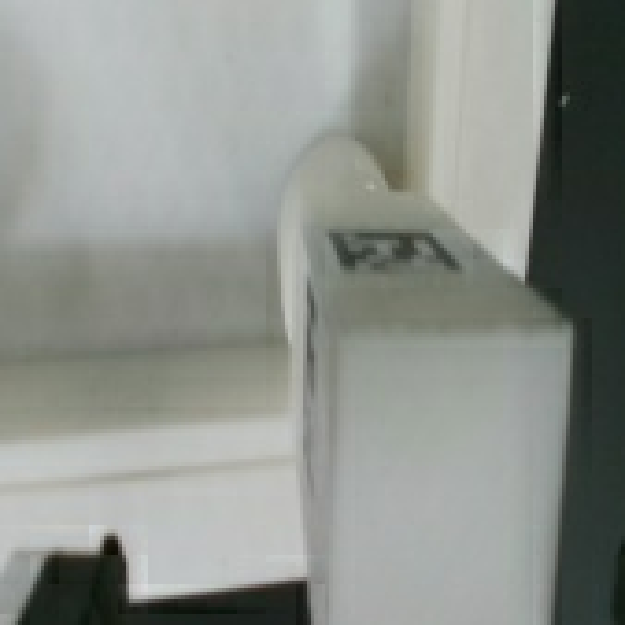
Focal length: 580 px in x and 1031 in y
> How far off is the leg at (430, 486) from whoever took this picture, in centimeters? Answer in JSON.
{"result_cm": 7.1}
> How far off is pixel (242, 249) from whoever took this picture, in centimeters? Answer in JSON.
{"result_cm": 16.4}
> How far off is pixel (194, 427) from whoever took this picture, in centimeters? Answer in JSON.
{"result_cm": 14.9}
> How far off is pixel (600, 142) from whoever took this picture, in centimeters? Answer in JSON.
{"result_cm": 17.2}
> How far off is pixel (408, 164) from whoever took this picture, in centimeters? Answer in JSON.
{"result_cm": 15.8}
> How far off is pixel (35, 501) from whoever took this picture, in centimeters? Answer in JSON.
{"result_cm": 14.4}
